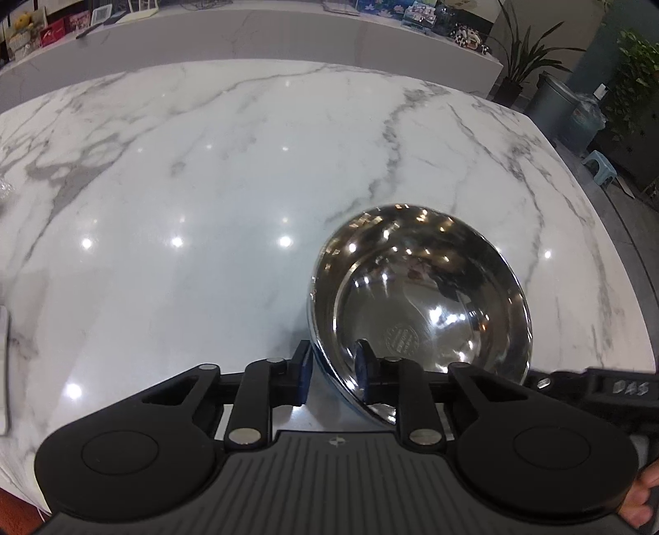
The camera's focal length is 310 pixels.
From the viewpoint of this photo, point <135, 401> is 6.3 cm away.
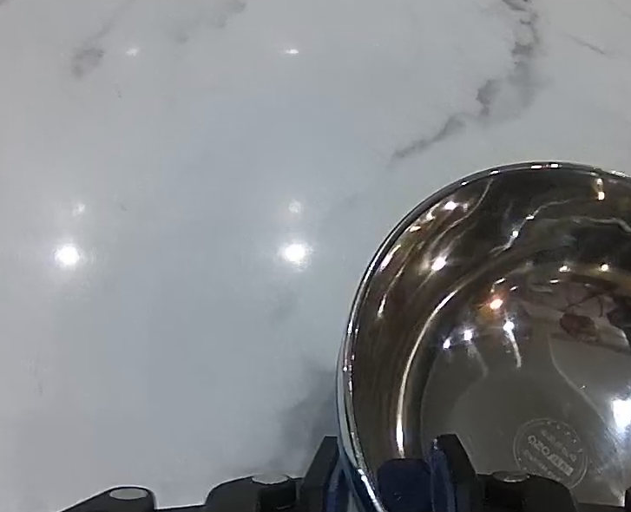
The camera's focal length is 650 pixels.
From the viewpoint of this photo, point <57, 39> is 27.5 cm away.
